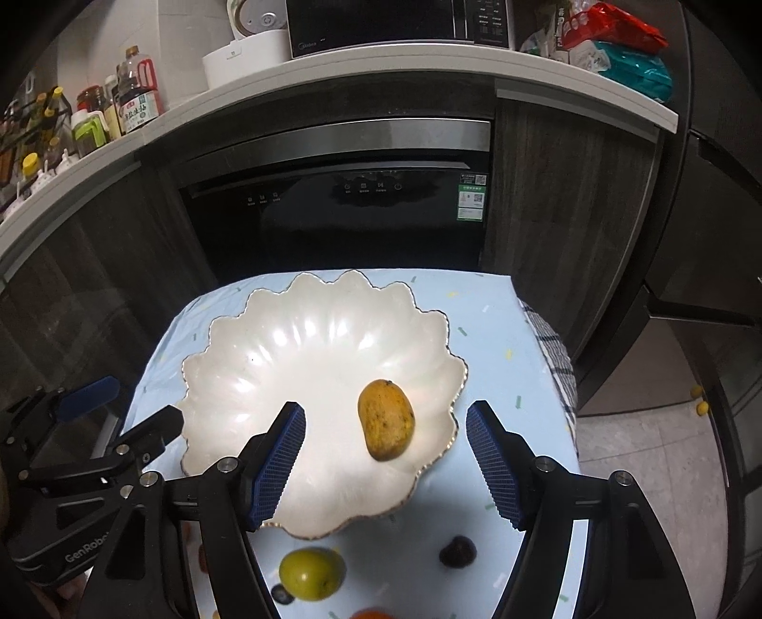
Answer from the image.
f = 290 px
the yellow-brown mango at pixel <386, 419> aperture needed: 4.7 centimetres
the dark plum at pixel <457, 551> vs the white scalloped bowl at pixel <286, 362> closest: the dark plum
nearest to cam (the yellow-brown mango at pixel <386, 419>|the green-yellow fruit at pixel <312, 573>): the green-yellow fruit
